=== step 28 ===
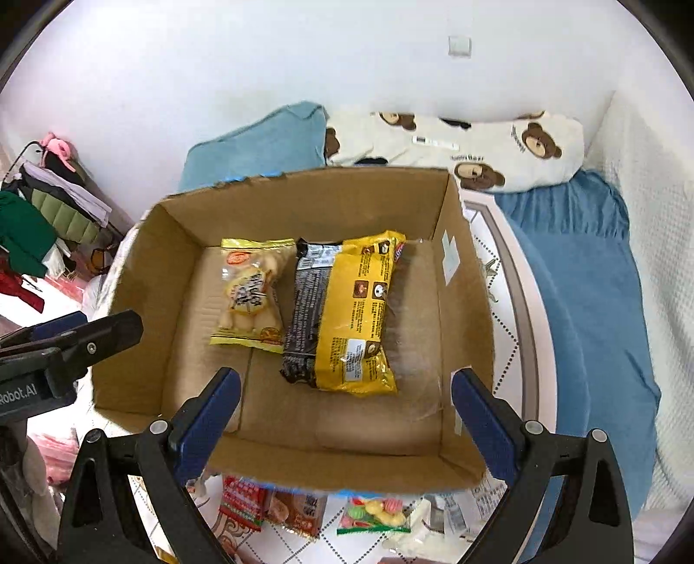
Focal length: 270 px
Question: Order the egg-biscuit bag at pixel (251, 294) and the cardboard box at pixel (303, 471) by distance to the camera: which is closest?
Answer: The cardboard box

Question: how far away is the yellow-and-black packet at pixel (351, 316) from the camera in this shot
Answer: 9 inches

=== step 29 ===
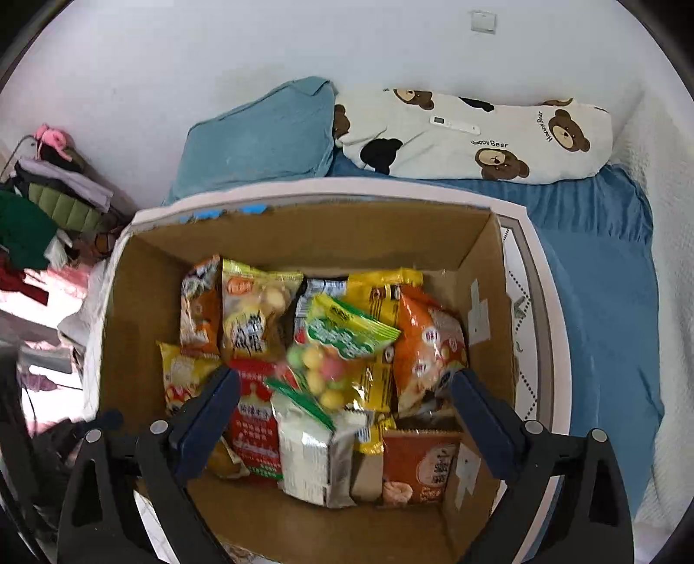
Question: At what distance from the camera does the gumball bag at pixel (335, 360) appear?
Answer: 7 inches

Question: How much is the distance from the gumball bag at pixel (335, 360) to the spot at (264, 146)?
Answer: 33 inches

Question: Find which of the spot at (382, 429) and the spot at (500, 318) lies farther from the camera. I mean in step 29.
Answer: The spot at (382, 429)

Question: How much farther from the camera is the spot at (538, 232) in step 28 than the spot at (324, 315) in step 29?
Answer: 18 inches

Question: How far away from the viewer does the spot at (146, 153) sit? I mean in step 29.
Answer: 39 inches

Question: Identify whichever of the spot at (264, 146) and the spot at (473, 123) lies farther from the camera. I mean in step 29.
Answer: The spot at (264, 146)

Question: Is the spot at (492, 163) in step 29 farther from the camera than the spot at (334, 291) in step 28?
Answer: Yes

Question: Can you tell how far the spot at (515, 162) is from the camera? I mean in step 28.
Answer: 27 inches

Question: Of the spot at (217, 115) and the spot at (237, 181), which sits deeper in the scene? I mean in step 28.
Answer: The spot at (217, 115)

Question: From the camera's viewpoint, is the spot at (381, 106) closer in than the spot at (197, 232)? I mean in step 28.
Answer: No

